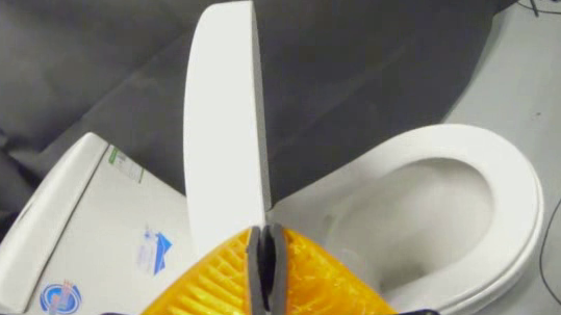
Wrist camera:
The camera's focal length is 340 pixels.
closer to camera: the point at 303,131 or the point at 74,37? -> The point at 74,37
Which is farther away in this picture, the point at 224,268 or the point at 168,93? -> The point at 168,93
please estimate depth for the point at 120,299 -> Roughly 320 millimeters
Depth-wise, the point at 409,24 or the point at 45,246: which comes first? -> The point at 45,246
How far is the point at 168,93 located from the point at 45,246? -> Roughly 423 millimeters
